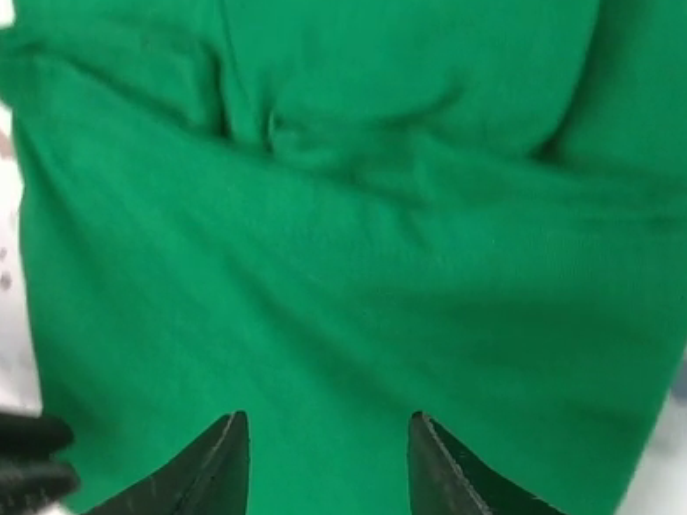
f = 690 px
Tell me the gap between the fingertips and the green cloth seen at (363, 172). Reply in plain English.
68 millimeters in a straight line.
